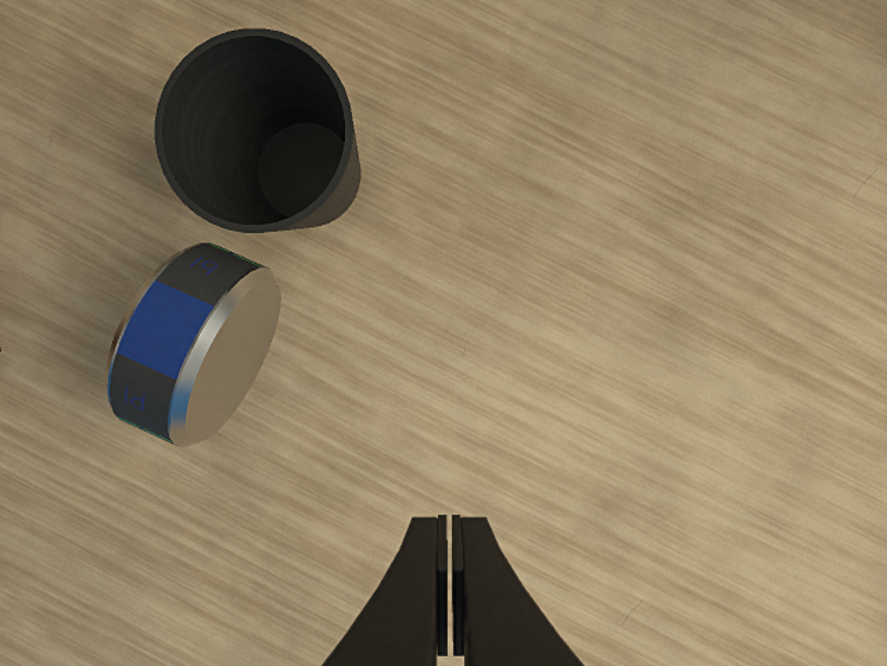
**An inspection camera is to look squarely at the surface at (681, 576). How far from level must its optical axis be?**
About 90 degrees

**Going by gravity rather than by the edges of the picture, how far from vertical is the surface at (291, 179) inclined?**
About 90 degrees

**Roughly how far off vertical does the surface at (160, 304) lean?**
About 67 degrees

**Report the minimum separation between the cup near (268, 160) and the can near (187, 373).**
About 0.5 in

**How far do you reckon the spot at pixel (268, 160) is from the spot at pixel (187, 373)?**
About 4.9 in

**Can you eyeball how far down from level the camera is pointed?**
About 86 degrees

